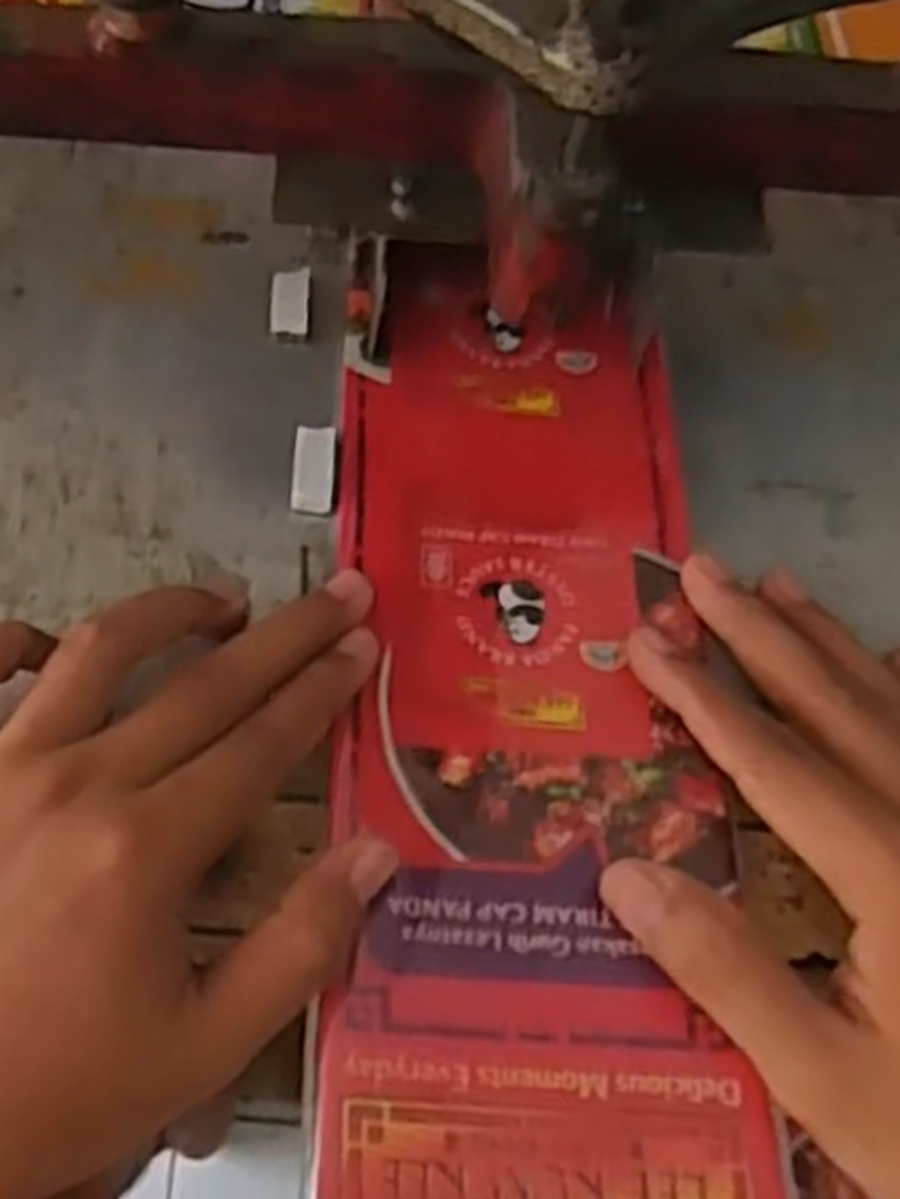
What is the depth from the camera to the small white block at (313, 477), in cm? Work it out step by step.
Opposite edges: (316, 427), (311, 517)
True size parallel to the image plane ≈ 2.7 cm
Size in the image = sqrt((316 - 311)^2 + (517 - 427)^2) = 90 px
Focal length ≈ 1320 px
Distance = focal length * true size / size in the image = 1320 * 2.7 / 90 = 39.6 cm
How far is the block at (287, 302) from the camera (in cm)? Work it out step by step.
Opposite edges: (297, 267), (292, 339)
True size parallel to the image plane ≈ 2.4 cm
Size in the image = sqrt((297 - 292)^2 + (339 - 267)^2) = 72 px
Distance = focal length * true size / size in the image = 1320 * 2.4 / 72 = 44.0 cm
